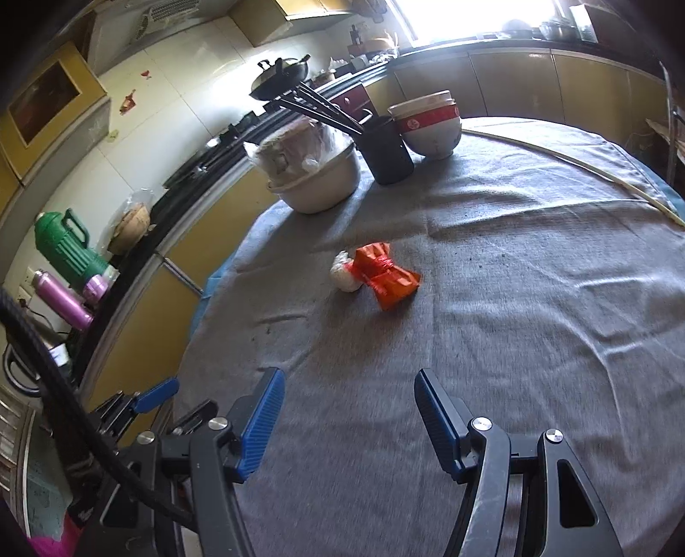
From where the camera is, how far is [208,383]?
1.036 feet

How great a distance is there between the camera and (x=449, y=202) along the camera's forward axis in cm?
30.7

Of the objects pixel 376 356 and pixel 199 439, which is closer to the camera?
pixel 199 439

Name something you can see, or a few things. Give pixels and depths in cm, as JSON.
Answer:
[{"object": "grey cloth", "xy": [513, 343], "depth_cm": 17.7}, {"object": "cream basin", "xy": [319, 180], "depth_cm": 38.0}, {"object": "white crumpled wad", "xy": [345, 277], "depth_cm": 26.8}, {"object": "small tied-off bag", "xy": [388, 279], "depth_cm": 24.0}, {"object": "dark cup", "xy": [388, 159], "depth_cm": 37.1}]

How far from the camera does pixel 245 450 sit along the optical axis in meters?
0.07

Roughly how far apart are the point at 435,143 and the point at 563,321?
1.074ft

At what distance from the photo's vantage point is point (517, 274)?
0.21 metres

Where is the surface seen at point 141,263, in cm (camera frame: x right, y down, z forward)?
(-44.2, -8.3, 43.7)

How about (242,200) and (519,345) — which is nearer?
(519,345)

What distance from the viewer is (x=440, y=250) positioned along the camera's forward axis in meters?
0.27

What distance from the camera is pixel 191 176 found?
1.885ft

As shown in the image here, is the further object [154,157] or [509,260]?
[154,157]

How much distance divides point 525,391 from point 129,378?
70.1cm

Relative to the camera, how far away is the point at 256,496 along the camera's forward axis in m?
0.19

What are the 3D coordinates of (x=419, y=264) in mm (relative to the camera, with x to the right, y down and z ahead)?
(77, -40, 270)

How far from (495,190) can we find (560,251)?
0.13 meters

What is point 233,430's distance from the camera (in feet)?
0.24

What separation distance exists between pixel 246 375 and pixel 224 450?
0.24 metres
